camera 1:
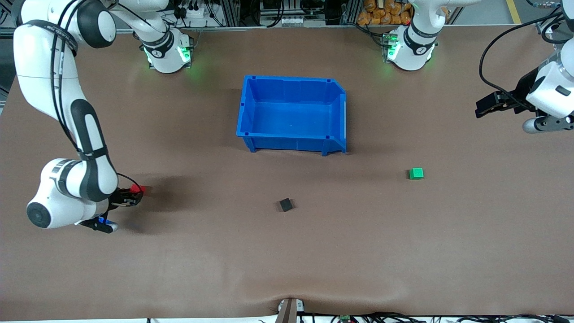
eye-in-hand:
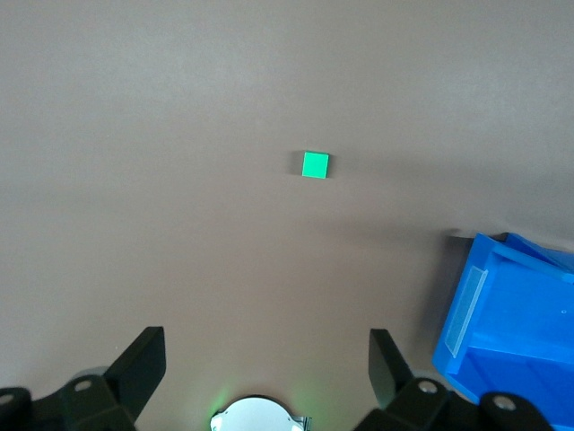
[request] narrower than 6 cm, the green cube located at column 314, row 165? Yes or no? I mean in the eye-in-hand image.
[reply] Yes
